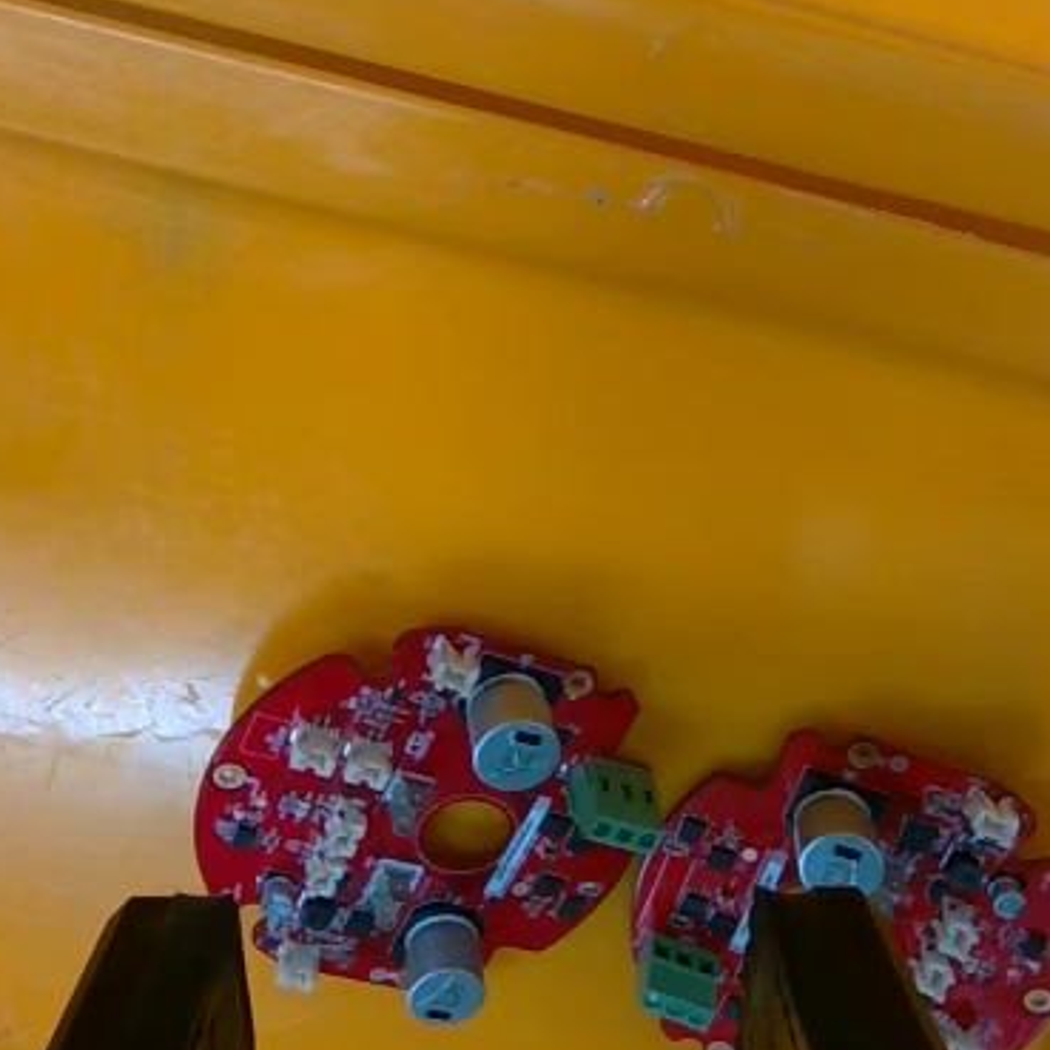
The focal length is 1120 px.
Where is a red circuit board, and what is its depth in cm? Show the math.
Position in the image: (257, 820)
Endpoints: (199, 794), (568, 815)
Apparent size = √((568 - 199)² + (815 - 794)²) = 370 px
Real size ≈ 7.4 cm
Distance = focal length · real size / apparent size = 1120 · 7.4 / 370 = 22.4 cm
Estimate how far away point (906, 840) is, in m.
0.223
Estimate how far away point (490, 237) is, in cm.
13.0
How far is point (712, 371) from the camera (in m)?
0.202
